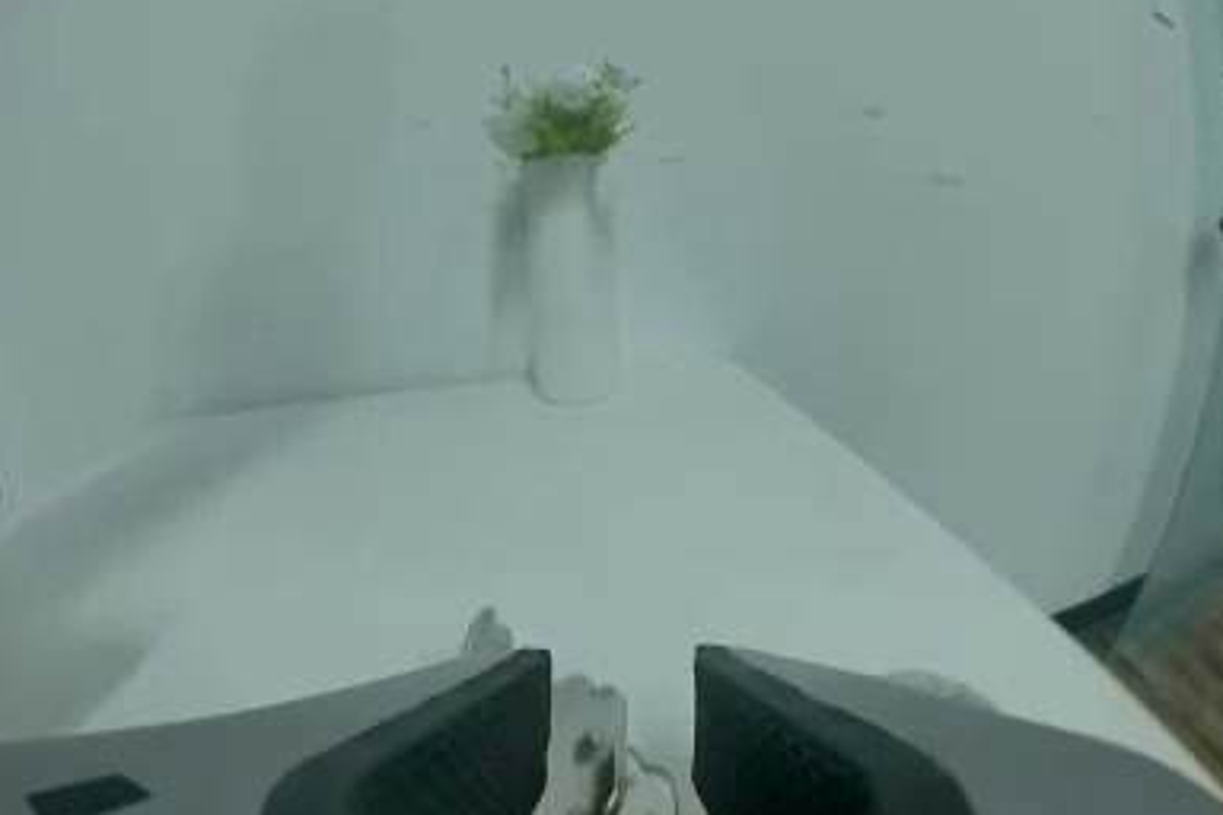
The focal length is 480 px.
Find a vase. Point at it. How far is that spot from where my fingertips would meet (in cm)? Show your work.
Where the fingertips would meet: at (604, 638), depth ≈ 10.7 cm
Vase: at (574, 288), depth ≈ 43.8 cm
Ahead = object depth - fingertip depth = 43.8 - 10.7 = 33.1 cm
Right of the fingertips ≈ -4.8 cm
Down from the fingertips ≈ -16.9 cm
Straight-line distance = sqrt(ahead^2 + right^2 + down^2) = sqrt(33.1^2 + (-4.8)^2 + (-16.9)^2) = 37.5 cm
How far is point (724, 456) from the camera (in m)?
0.348
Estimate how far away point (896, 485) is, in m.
0.673
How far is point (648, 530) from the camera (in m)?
0.273
